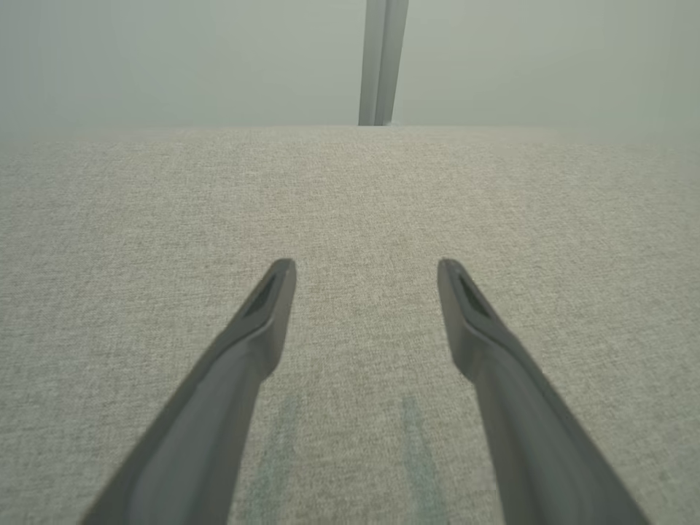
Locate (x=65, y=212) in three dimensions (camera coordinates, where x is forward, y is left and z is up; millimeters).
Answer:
(207, 168, 29)

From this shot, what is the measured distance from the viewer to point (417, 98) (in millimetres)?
677

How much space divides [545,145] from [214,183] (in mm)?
291

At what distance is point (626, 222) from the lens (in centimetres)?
23.5

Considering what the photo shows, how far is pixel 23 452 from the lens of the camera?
4.63 inches

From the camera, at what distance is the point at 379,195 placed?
238mm

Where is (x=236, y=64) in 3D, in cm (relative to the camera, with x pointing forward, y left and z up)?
(56.1, 18.1, 31.7)

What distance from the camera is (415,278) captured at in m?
0.18

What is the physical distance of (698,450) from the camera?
133 millimetres

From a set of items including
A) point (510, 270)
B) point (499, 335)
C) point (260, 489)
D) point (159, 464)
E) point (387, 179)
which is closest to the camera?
point (159, 464)

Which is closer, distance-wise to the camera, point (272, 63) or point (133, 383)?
point (133, 383)

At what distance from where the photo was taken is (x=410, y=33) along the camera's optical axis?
58.4cm

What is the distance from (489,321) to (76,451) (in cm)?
14.0

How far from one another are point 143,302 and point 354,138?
0.699 feet

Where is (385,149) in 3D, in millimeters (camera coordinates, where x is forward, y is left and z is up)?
(291, -29, 92)

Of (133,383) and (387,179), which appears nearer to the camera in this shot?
(133,383)

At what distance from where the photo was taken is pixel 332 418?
0.437ft

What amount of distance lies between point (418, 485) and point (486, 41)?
0.72 meters

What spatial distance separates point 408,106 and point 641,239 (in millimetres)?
551

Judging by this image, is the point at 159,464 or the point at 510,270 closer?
the point at 159,464

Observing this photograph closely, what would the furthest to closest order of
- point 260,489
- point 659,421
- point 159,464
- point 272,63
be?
1. point 272,63
2. point 659,421
3. point 260,489
4. point 159,464

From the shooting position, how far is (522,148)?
31.4 centimetres

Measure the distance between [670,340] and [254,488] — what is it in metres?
0.20
